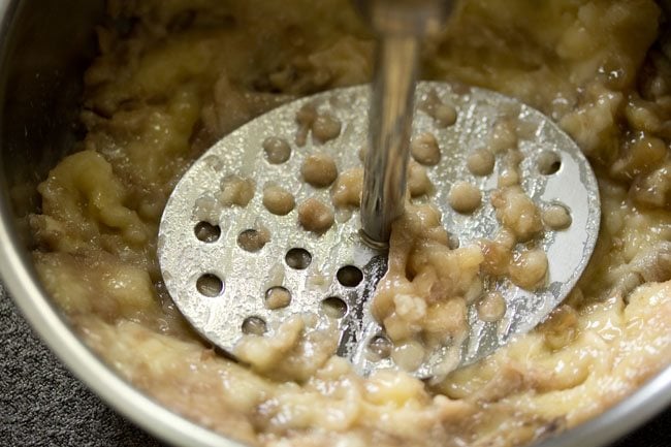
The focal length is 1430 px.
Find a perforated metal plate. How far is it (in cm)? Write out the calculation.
Position in the image: (344, 234)
Endpoints: (158, 250), (598, 197)
Size in the image = √((598 − 158)² + (250 − 197)²) = 443 px
Real size ≈ 9.8 cm
Depth = focal length × real size ÷ size in the image = 1430 × 9.8 ÷ 443 = 31.6 cm
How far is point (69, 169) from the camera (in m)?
0.311
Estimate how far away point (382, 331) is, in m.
0.301
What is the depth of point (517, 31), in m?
0.347
